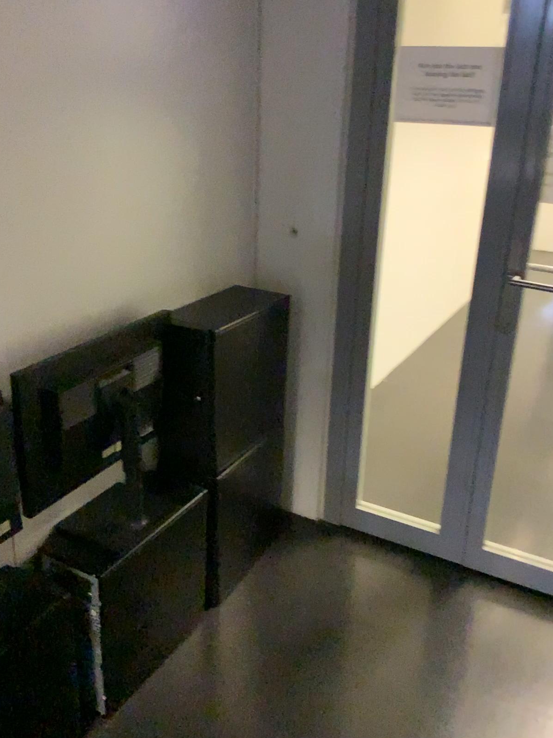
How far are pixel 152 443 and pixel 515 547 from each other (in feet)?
4.57

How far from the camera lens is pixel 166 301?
7.03 feet

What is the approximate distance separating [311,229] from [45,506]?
1.20 meters

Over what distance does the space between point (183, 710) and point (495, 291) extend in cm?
146

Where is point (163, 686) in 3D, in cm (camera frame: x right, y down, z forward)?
(-31, 86, 203)

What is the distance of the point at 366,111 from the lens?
2225mm

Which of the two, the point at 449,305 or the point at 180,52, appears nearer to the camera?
the point at 180,52

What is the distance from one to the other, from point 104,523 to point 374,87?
1.48 m

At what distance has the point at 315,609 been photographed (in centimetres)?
235

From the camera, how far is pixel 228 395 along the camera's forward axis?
2.28 metres

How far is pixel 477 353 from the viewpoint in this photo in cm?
230

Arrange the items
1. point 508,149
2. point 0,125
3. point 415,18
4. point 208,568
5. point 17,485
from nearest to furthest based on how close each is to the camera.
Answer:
point 0,125, point 17,485, point 508,149, point 208,568, point 415,18

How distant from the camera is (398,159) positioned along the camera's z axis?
144 inches

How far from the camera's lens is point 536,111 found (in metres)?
2.00

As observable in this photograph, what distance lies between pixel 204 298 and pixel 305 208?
44 cm

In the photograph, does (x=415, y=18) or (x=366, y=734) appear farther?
(x=415, y=18)

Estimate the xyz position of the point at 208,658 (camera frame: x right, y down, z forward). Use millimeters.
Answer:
(-197, 831, 2137)

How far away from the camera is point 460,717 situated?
1.98 meters

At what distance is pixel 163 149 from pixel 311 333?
847mm

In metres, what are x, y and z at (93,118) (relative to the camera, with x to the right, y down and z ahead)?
(-0.43, -0.59, 1.72)

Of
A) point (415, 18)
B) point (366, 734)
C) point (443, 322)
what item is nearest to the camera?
point (366, 734)

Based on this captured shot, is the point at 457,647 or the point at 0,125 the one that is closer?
the point at 0,125

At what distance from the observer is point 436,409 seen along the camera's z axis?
12.5ft
